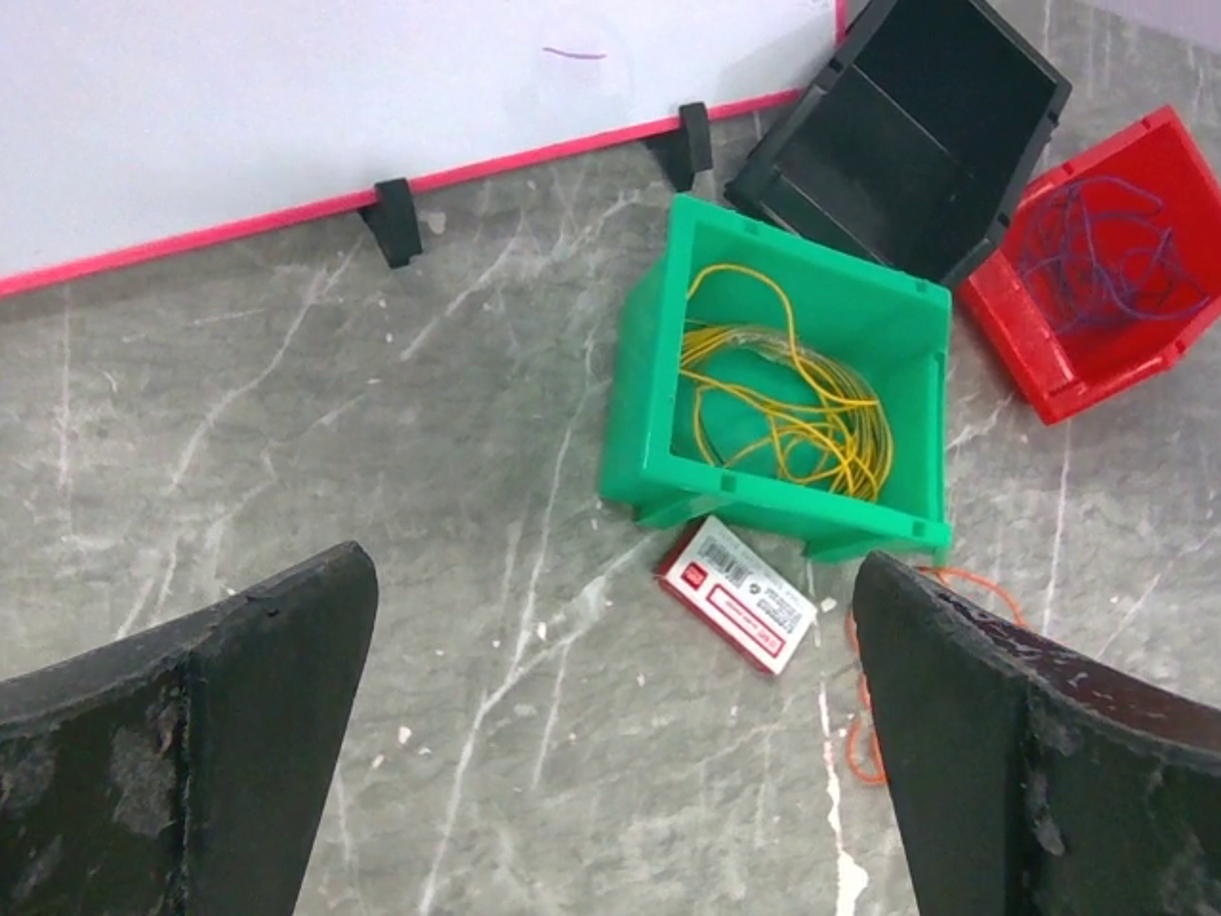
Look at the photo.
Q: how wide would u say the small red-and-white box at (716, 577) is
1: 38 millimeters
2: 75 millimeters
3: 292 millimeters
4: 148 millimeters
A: 1: 38 millimeters
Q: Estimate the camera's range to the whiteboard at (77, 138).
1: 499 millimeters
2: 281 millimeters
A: 2: 281 millimeters
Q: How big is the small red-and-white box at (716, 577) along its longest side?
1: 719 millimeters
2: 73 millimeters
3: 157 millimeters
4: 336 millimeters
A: 2: 73 millimeters
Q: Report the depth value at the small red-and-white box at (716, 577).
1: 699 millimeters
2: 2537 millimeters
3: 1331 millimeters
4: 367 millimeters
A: 4: 367 millimeters
